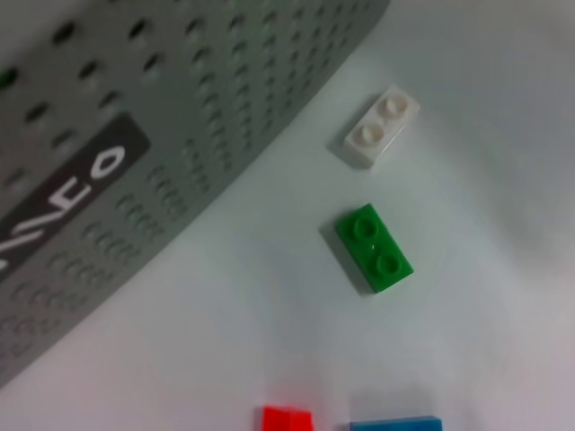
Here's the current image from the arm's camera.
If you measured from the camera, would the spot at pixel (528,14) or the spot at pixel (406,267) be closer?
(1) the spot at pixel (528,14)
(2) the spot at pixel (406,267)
(2)
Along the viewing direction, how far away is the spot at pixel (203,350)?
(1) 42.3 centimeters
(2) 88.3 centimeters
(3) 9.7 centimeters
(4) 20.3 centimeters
(4)
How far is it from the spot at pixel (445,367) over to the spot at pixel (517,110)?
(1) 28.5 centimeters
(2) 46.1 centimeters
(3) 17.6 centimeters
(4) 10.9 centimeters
(4)
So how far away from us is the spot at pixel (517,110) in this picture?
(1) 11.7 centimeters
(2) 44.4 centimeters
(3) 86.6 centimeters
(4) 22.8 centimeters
(4)
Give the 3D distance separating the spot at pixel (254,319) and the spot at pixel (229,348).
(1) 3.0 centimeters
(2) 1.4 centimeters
(2)
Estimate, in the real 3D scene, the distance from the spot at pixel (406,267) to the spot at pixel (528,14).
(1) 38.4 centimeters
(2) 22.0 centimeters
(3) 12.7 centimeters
(3)
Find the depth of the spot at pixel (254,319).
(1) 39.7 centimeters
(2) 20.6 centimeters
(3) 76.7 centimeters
(2)
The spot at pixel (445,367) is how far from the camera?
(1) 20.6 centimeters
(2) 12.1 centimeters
(1)
